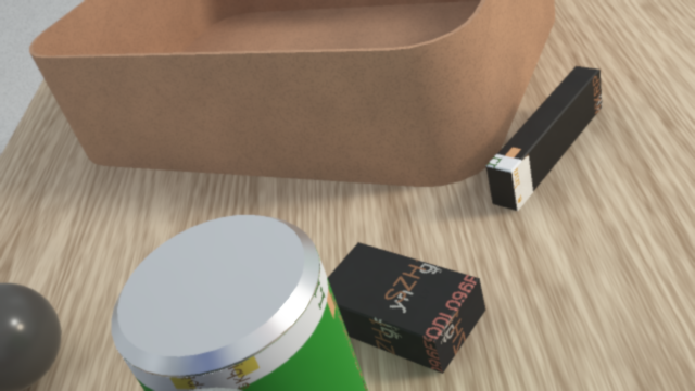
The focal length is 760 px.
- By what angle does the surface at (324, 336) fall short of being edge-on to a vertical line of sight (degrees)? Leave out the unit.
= 0
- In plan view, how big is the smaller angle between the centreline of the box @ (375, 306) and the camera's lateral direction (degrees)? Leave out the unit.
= 36
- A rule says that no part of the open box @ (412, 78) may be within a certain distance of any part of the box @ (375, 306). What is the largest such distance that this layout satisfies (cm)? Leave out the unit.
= 7
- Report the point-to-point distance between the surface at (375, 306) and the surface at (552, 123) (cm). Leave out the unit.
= 15
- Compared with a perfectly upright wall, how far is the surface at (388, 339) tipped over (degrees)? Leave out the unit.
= 0
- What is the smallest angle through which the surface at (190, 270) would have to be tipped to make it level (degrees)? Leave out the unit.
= 0
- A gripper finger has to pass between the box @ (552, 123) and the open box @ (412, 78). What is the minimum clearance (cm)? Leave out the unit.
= 2
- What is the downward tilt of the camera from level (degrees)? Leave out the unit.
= 36
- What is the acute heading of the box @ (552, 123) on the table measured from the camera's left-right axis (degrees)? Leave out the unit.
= 51
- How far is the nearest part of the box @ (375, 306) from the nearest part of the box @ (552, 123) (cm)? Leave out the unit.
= 7
